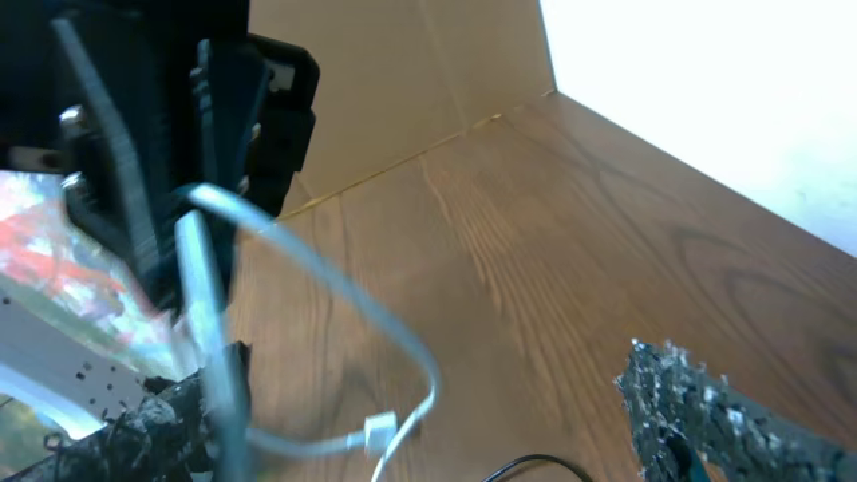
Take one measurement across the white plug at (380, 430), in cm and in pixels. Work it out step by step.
True size ≈ 4.3 cm
Opposite edges: (380, 414), (380, 453)
Size in pixels = 453 - 414 = 39 px
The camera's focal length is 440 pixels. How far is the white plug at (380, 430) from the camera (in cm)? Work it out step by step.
Distance from the camera = focal length × true size / size in pixels = 440 × 4.3 / 39 = 48.5 cm
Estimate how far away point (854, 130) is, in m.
0.394
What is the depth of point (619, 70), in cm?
70.2
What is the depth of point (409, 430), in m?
0.493
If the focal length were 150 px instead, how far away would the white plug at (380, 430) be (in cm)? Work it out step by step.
Distance from the camera = focal length × true size / size in pixels = 150 × 4.3 / 39 = 16.5 cm
